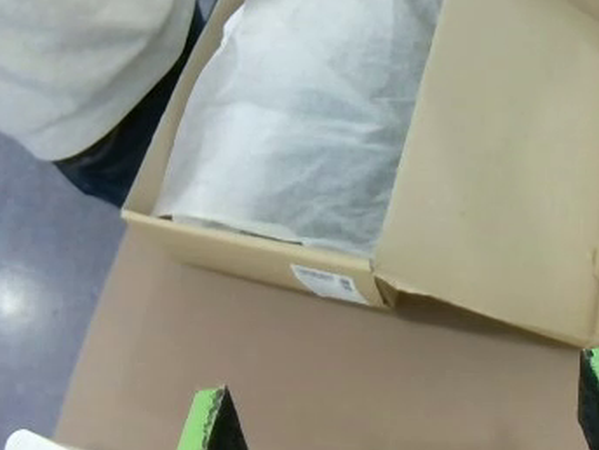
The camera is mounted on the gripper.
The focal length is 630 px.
Depth to the spot at pixel [312, 239], please. Roughly is fine. Say it as you would aloud.
Answer:
Fifty-one centimetres
Pick the farther one: the spot at pixel [178, 157] or the spot at pixel [540, 316].
Answer:
The spot at pixel [178, 157]
Assess if the spot at pixel [573, 428] is at a larger distance from the camera than the spot at pixel [131, 318].
Answer:
No
I need to know if the spot at pixel [326, 157] is closer than 20 centimetres to the camera.
Answer:
No
Please give distance of the spot at pixel [178, 157] from the spot at pixel [573, 428]. Roughly is fine. Say it as you would aloud.
Answer:
Forty-one centimetres
From this vantage point, how far off is the spot at pixel [269, 23]? Roughly is fine. Say it as you would aloud.
Answer:
Fifty-six centimetres
Can you measure the spot at pixel [326, 157] to the spot at pixel [269, 23]? Roughly is fine. Say it as you would aloud.
Answer:
Fourteen centimetres
